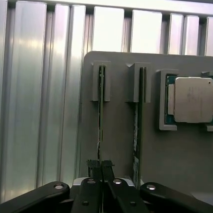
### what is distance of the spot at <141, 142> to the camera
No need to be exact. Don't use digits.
Eighteen centimetres.

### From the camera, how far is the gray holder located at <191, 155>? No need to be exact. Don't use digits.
Twenty-one centimetres.

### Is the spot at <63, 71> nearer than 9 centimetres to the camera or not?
No.

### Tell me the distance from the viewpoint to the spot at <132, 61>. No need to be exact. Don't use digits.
Twenty centimetres.

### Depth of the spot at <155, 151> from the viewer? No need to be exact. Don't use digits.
Twenty centimetres.

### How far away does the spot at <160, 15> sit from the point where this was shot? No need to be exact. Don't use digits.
Twenty-one centimetres.

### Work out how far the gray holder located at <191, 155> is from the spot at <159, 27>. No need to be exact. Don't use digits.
Fourteen centimetres.

